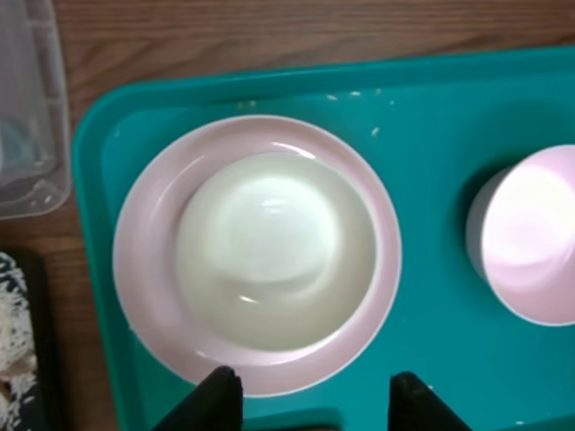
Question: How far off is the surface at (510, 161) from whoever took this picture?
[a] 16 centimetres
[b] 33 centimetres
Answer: [b] 33 centimetres

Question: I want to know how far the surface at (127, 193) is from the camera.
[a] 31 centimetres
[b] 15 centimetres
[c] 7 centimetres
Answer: [a] 31 centimetres

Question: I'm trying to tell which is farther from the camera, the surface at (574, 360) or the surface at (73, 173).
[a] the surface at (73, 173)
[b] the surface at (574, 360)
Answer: [b] the surface at (574, 360)

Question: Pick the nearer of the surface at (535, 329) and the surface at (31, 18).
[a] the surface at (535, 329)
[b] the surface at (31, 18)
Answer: [b] the surface at (31, 18)

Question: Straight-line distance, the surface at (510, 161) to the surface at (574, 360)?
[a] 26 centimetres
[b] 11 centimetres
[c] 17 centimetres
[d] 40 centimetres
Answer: [c] 17 centimetres

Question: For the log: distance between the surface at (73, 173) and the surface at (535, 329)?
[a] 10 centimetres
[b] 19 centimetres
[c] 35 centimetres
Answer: [c] 35 centimetres

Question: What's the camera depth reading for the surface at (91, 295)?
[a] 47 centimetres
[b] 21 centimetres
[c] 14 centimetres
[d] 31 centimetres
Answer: [d] 31 centimetres

